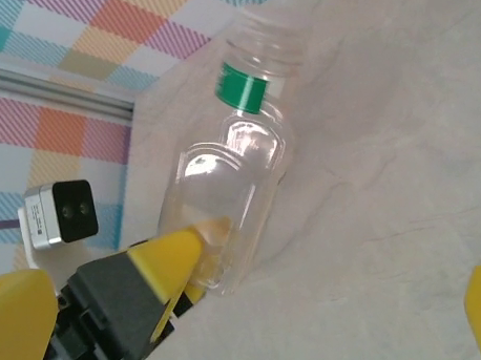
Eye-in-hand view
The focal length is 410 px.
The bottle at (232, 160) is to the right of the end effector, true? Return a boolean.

False

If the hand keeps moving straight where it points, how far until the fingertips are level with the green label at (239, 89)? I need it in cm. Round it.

Approx. 12 cm.

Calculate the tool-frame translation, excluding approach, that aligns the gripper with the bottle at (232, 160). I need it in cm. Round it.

Go 1 cm left and 4 cm down.

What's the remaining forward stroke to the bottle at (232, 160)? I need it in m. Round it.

Around 0.13 m forward.

